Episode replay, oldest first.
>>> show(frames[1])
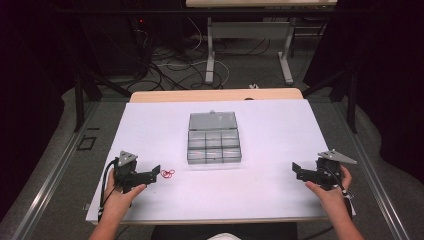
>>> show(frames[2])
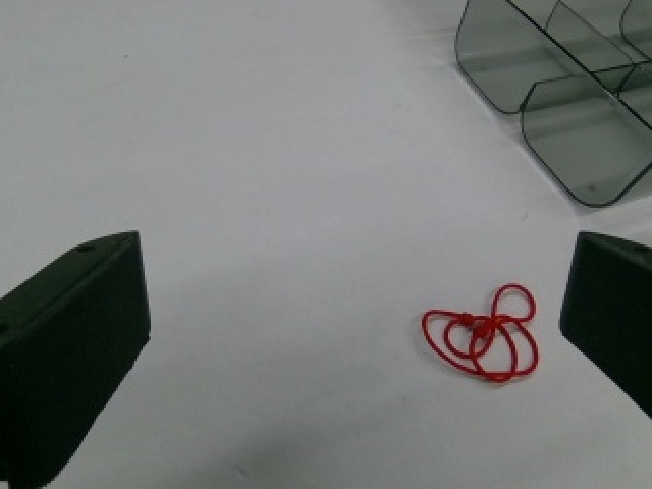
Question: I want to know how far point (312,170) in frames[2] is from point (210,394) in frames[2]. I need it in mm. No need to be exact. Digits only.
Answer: 99

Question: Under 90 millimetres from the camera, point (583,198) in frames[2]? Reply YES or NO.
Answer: NO

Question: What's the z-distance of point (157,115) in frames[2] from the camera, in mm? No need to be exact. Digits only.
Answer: 200

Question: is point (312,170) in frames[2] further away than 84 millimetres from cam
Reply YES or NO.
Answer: YES

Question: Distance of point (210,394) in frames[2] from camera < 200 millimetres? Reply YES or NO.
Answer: YES

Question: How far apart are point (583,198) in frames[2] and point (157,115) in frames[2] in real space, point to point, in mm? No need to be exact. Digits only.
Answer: 190

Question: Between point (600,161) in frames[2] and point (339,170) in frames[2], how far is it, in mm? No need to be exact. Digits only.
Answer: 104

